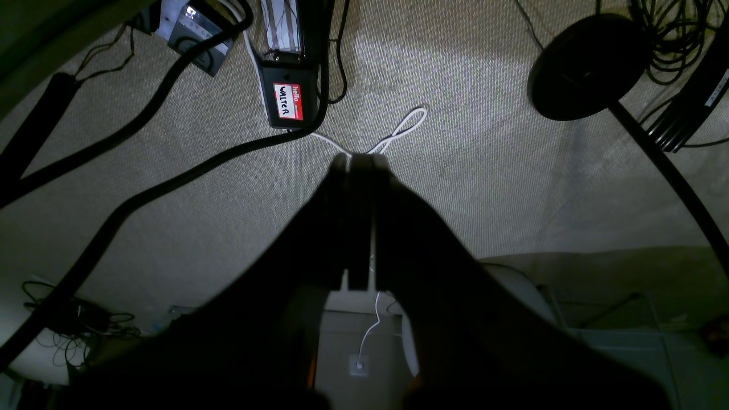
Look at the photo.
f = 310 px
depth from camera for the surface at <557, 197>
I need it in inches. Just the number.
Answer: 35.7
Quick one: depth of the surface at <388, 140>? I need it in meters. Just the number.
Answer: 0.754
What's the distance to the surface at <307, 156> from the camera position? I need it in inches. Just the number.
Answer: 31.0
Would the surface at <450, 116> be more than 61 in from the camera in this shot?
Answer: no
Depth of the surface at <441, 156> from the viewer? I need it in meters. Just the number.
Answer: 0.791
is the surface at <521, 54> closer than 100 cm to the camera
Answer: yes
